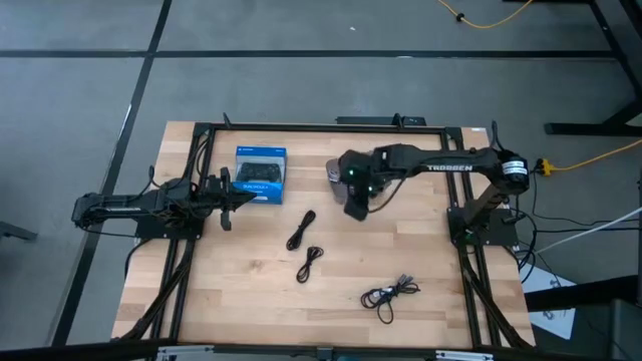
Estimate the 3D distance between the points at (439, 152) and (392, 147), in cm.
10.1
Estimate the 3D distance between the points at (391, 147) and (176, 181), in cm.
53.8
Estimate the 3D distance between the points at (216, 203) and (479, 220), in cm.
73.0
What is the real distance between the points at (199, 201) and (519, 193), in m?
0.780
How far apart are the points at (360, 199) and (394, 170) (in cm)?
16.6
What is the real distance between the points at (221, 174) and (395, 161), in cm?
49.2
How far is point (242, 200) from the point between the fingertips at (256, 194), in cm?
4.2
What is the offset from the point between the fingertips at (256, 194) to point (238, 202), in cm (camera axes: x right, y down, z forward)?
-5.0, 2.3, -0.6
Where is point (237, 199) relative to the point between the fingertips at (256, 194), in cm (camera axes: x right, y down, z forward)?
-4.7, 1.3, -2.8
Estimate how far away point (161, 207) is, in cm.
85.0
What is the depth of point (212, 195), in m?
0.834
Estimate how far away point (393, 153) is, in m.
0.716
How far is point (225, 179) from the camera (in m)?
0.920
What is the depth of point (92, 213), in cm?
86.5
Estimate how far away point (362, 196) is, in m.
0.853
